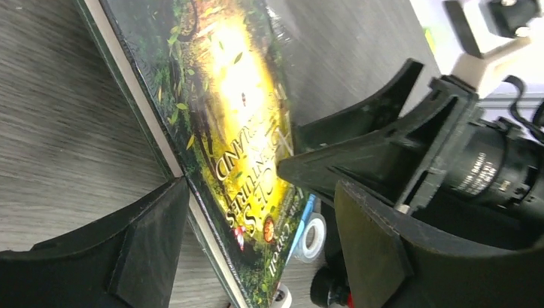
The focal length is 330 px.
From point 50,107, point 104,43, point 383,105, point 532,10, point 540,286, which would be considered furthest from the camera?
point 383,105

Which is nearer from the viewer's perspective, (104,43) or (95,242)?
(95,242)

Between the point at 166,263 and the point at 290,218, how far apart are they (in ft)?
0.46

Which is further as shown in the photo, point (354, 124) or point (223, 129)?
point (354, 124)

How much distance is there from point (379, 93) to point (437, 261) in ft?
0.74

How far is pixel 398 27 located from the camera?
47.5cm

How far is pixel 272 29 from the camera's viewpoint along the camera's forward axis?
0.24m

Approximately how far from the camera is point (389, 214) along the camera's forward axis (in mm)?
99

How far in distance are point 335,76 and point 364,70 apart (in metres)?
0.07

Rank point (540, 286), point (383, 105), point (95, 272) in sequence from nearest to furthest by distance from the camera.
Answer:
point (540, 286) < point (95, 272) < point (383, 105)

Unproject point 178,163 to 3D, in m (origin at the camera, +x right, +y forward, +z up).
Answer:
(-0.042, 0.146, -0.004)

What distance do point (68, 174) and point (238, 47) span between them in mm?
118

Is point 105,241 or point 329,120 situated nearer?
point 105,241

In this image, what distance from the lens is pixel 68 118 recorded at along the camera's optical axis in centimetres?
15.7

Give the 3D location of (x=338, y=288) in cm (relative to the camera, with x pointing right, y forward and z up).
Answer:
(7.4, 36.3, -14.9)

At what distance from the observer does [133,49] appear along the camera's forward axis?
0.13m

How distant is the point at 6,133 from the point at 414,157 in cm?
21.0

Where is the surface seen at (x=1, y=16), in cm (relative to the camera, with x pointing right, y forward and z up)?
(-11.4, 13.3, 5.8)

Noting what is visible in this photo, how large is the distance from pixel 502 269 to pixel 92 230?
8.9 cm

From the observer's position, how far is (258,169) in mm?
209

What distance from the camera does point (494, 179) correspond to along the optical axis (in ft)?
0.69

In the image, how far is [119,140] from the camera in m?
0.18

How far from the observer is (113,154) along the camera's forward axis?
17.6 centimetres
